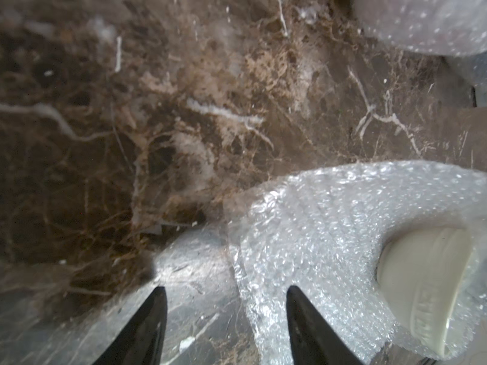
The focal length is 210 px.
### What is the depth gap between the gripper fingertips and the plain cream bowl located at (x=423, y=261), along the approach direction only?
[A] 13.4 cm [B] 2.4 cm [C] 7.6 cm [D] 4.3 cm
C

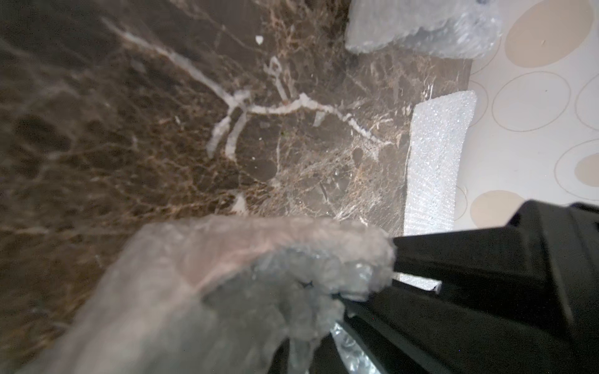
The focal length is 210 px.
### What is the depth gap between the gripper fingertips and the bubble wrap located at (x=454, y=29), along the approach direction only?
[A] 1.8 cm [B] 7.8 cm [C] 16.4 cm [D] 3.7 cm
B

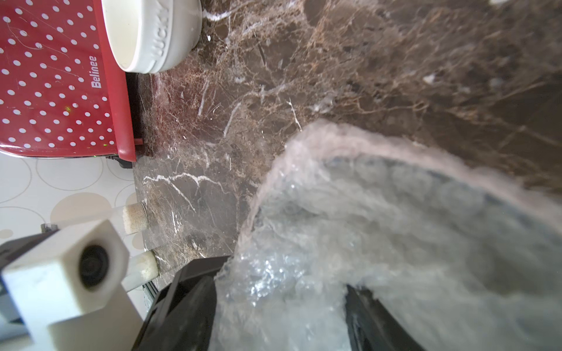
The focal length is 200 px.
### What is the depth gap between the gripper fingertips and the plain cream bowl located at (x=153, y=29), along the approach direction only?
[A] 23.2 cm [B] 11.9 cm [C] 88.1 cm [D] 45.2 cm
B

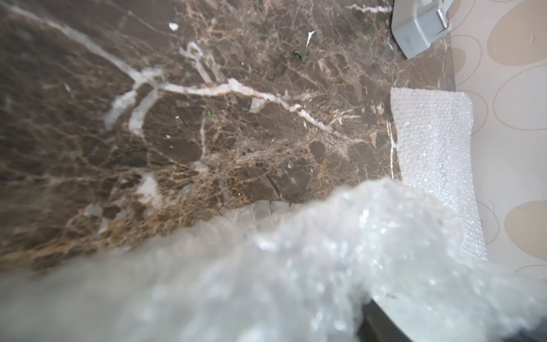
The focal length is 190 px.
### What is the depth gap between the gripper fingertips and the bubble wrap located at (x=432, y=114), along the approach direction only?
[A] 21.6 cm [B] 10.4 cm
A

